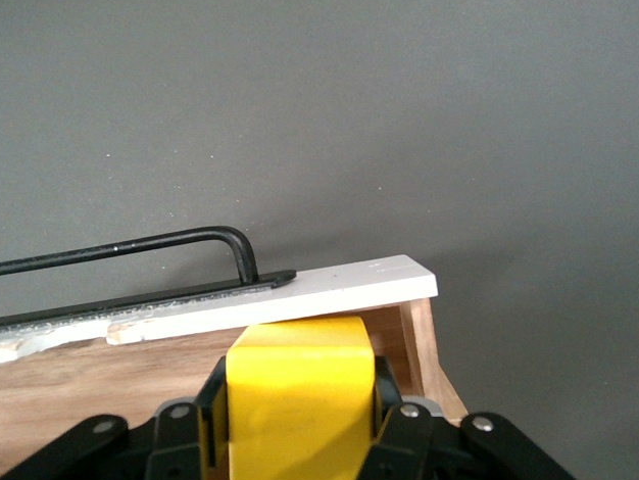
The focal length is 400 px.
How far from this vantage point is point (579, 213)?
13.32 inches

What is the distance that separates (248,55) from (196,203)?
0.439 feet

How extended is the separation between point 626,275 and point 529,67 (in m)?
0.199

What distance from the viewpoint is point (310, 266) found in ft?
1.137

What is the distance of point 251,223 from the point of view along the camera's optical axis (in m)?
0.345

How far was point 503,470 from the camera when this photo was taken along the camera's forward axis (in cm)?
9.0

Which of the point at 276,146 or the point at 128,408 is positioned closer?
the point at 128,408

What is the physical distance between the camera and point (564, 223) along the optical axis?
1.113 ft

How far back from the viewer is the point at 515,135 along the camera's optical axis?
1.099 feet

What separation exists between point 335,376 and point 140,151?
0.959 ft

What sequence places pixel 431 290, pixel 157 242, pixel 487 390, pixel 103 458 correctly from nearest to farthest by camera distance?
pixel 103 458
pixel 431 290
pixel 157 242
pixel 487 390

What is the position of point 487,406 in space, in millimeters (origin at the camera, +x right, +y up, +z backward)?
(152, -151, -352)

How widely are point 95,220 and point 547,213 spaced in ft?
1.300

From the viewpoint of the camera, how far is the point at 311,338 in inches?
5.72

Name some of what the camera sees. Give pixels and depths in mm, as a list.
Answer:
- block (298, 369): 133 mm

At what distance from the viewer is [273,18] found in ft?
1.091

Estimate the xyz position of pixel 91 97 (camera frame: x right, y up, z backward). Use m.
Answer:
(-0.197, 0.123, -0.341)

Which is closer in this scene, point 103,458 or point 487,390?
point 103,458
